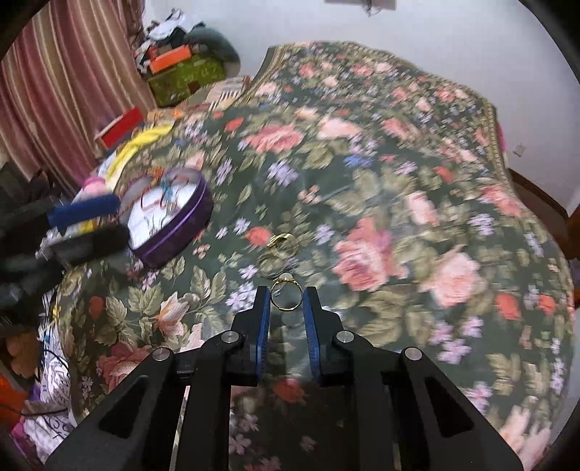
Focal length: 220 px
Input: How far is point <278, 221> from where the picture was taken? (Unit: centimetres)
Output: 19.1 centimetres
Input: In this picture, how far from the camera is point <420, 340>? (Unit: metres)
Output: 0.103 metres
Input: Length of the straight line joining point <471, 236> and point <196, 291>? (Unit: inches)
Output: 8.6 inches
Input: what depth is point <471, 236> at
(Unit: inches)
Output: 4.8 inches
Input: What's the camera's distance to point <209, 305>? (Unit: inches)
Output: 6.2 inches
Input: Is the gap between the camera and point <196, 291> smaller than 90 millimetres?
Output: No
